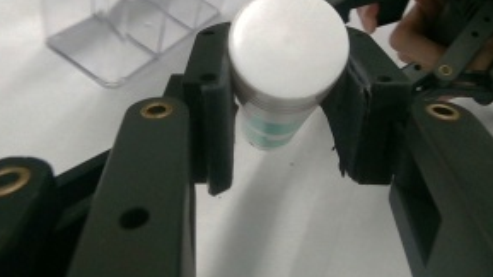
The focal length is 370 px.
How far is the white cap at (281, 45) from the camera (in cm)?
9.5
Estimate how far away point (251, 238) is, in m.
0.186
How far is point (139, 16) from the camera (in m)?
0.203
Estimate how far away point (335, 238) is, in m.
0.201
